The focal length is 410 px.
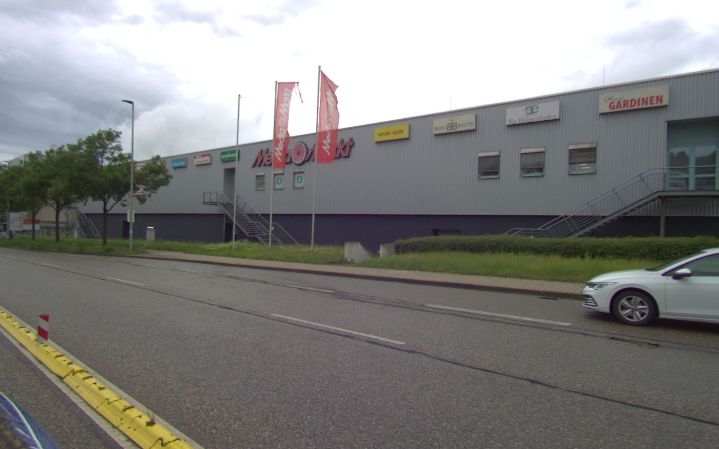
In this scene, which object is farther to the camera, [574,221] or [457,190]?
[457,190]

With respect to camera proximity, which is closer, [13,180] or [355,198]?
[355,198]

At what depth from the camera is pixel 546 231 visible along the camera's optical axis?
24.6 metres

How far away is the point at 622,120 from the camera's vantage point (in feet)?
73.2

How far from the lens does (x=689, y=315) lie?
23.1 feet

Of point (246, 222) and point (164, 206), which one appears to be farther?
point (164, 206)

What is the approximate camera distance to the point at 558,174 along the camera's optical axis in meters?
24.1

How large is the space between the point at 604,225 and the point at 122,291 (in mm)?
22784

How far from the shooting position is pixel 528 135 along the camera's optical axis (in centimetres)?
2509

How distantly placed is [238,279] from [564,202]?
19.0 metres

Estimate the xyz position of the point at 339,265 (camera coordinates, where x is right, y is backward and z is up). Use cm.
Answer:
(-99, -1965, -195)

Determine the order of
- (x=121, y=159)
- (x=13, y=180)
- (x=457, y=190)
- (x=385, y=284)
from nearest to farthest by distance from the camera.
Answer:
(x=385, y=284) < (x=457, y=190) < (x=121, y=159) < (x=13, y=180)

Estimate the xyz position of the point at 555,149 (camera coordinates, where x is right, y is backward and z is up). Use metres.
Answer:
(11.51, -24.18, 4.30)

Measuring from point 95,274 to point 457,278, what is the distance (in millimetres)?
13091

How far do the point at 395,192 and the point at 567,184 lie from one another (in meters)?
11.5

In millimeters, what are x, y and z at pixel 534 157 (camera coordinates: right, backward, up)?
(11837, -27791, 4443)

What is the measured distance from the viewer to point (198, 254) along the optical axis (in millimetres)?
26606

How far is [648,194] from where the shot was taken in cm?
2151

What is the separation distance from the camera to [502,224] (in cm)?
2611

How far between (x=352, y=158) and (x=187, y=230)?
25494 mm

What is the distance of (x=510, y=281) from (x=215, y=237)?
3734cm

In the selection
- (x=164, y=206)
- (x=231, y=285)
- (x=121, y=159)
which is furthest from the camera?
(x=164, y=206)

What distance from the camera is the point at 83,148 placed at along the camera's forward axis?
98.2 feet
